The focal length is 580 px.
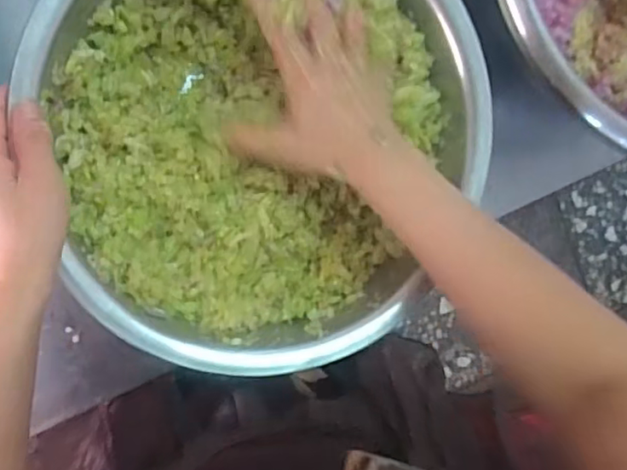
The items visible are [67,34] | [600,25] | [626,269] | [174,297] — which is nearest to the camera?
[67,34]

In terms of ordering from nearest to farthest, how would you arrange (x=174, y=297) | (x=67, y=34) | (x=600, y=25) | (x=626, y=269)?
(x=67, y=34) < (x=174, y=297) < (x=600, y=25) < (x=626, y=269)

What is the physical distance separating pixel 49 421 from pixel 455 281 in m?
0.356

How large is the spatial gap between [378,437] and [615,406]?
0.406 ft

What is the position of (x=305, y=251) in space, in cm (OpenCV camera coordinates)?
(-0.9, 1.2, 46.6)

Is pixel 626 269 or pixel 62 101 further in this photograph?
pixel 626 269

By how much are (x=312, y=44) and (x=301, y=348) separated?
222 millimetres

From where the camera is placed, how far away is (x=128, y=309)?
39.9cm

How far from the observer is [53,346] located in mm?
473

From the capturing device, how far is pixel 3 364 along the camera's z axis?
318 mm

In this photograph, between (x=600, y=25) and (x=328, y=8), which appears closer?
(x=328, y=8)

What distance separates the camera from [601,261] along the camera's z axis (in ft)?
5.099

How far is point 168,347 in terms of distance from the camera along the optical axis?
1.321ft

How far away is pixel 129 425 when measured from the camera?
476 millimetres

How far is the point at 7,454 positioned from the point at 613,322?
0.344 m

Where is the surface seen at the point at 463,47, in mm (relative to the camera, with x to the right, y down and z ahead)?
(110, -142, 443)

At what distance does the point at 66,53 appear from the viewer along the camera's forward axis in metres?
0.380

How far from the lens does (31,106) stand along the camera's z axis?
0.347 meters

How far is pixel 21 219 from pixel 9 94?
0.083 metres

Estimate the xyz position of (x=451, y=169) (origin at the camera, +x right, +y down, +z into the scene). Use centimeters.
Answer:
(10.6, -5.3, 47.1)

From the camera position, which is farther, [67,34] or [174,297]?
[174,297]

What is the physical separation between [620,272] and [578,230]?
167 mm

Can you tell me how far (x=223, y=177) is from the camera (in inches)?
17.62
